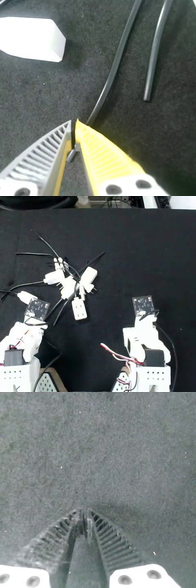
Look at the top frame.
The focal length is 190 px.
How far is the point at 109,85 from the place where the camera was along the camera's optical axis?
5.30 inches

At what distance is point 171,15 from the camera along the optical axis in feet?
0.436

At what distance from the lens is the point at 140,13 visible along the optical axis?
13.6cm

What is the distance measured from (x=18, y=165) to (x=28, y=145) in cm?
6.0

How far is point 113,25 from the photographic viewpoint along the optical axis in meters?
0.138

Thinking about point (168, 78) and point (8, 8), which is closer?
point (168, 78)

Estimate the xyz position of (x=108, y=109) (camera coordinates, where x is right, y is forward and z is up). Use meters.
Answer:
(0.007, 0.134, -0.008)

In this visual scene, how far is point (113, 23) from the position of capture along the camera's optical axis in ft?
0.452

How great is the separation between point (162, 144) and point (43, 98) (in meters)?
0.091

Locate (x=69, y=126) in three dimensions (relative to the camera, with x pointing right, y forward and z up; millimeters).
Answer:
(-18, 116, -18)

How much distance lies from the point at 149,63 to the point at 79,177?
9.5 centimetres

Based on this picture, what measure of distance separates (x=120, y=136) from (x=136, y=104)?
0.025m

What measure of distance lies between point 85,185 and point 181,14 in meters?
0.137

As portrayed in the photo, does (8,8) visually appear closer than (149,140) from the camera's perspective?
No

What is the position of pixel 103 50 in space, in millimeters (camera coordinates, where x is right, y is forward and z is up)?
(4, 137, 35)

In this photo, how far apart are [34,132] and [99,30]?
92 mm

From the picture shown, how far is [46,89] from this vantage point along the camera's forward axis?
0.142 metres

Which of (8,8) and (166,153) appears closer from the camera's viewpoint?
(166,153)

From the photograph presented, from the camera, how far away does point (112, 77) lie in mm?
135

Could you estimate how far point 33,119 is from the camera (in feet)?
0.466

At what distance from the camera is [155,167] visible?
128 millimetres
